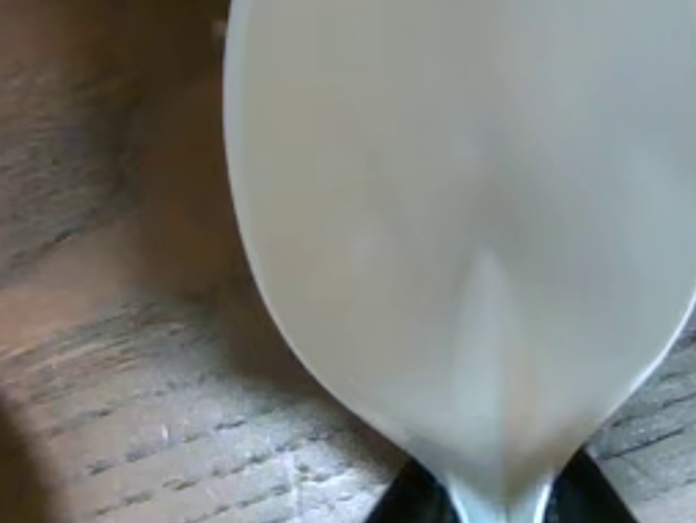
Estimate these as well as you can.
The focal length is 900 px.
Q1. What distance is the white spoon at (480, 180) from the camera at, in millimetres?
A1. 75 millimetres

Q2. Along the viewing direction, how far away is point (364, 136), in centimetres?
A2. 7.5 centimetres

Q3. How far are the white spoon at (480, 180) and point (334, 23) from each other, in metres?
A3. 0.018 metres

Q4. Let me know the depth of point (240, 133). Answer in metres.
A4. 0.078 metres

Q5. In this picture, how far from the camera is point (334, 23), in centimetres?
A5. 7.2 centimetres

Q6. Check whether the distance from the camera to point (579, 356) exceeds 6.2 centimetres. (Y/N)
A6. Y

